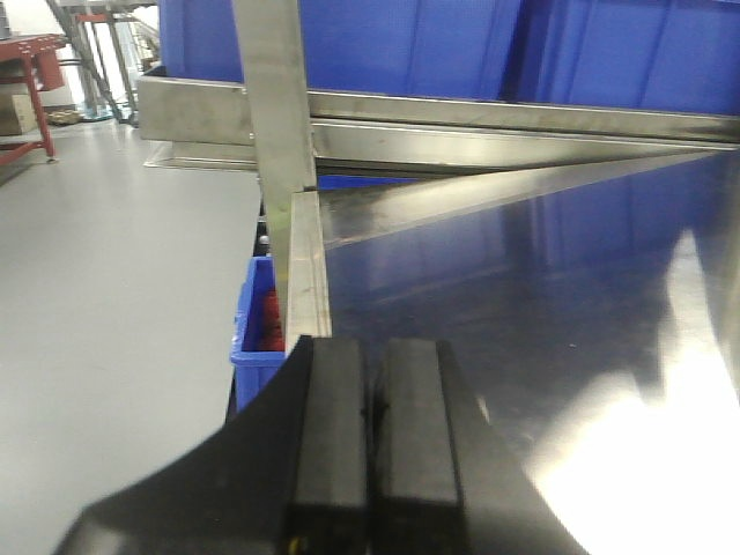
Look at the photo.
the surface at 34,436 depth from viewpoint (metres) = 1.312
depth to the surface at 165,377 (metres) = 1.478
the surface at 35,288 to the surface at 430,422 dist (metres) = 2.183
